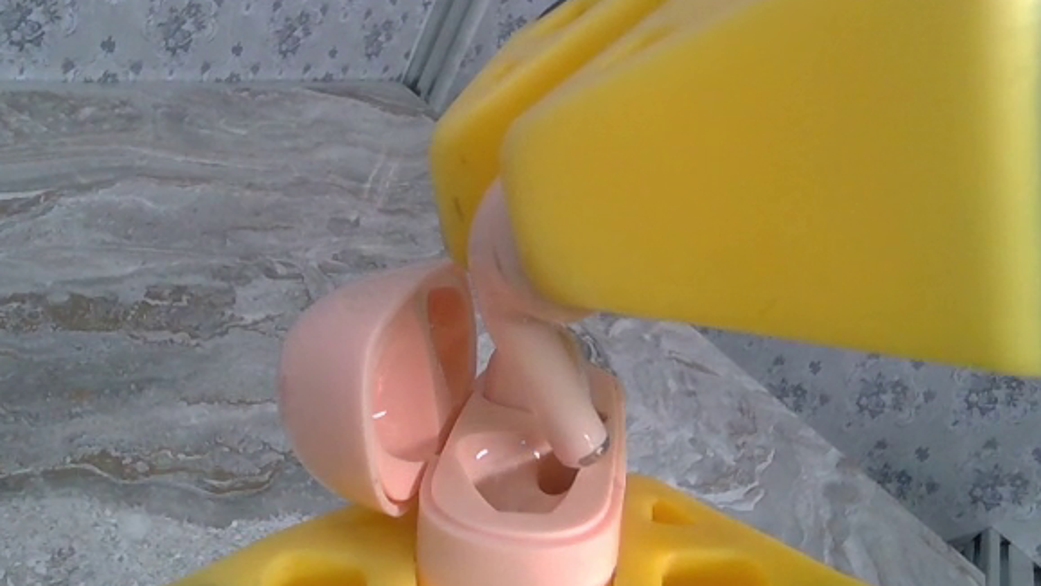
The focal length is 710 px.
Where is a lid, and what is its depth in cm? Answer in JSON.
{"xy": [410, 342], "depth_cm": 7.5}
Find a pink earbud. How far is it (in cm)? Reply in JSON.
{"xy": [551, 351], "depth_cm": 7.3}
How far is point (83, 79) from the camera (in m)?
0.55
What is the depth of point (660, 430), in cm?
51.0
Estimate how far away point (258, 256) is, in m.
0.46
